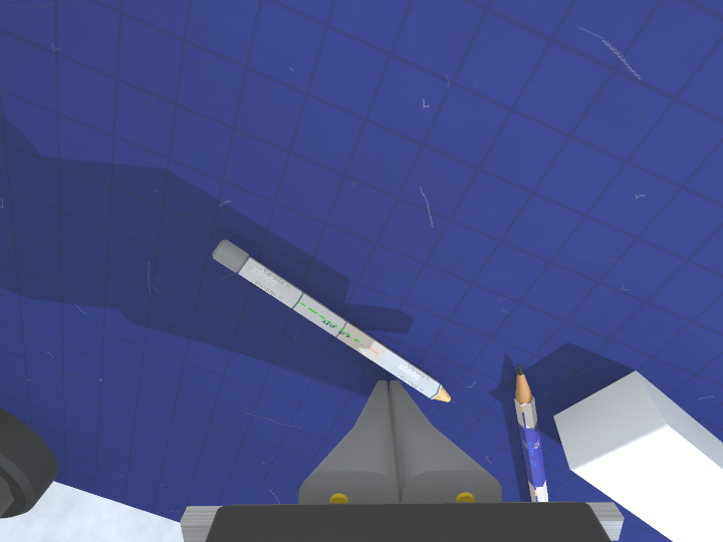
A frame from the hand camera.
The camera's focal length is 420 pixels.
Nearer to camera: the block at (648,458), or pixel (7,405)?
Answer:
The block at (648,458).
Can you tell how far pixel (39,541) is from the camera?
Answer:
About 19.6 in.
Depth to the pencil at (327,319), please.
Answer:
About 6.1 in.
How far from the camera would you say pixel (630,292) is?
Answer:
About 5.5 in.
